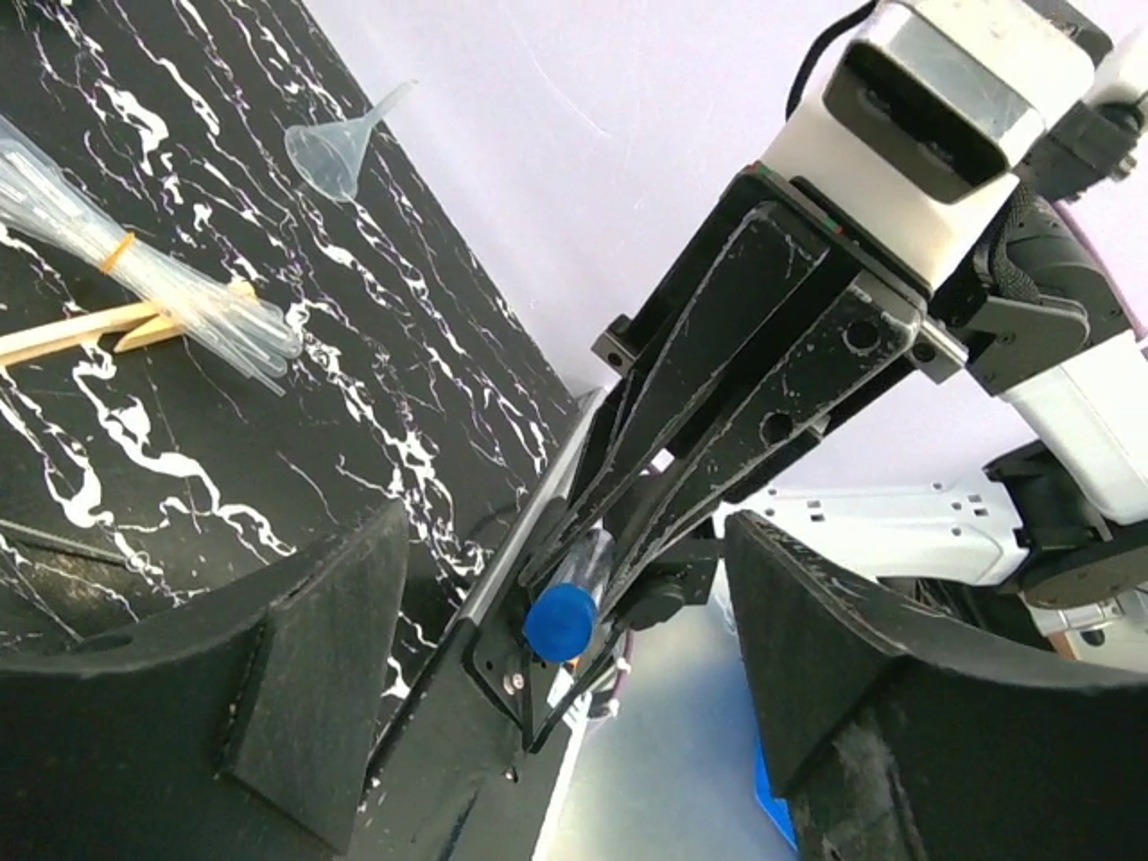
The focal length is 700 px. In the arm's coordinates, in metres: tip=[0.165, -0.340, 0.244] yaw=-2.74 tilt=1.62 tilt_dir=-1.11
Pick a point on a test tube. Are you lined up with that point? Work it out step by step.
Test tube: pixel (564, 614)
Going straight down, the gripper lands at: (54, 764)
Offset right in the picture ≈ -0.003 m
Offset up in the picture ≈ -0.023 m, ignoring height (the point only appears above the landing spot because of the viewpoint)
Picture right, in the arm's axes = (cos(yaw), sin(yaw)) = (cos(-2.74), sin(-2.74)) = (-0.920, -0.391)
Picture up, in the arm's axes = (-sin(yaw), cos(yaw)) = (0.391, -0.920)
Move = offset right × picture right + offset up × picture up = -0.003 × (-0.920, -0.391) + (-0.023) × (0.391, -0.920) = (-0.006, 0.022) m
New position = tip + move = (0.165, -0.340) + (-0.006, 0.022) = (0.159, -0.318) m
Length of the move = √((-0.006)² + 0.022²) = 0.023 m
Lined up (within 0.02 m)? 0.023 ≥ 0.02, so no
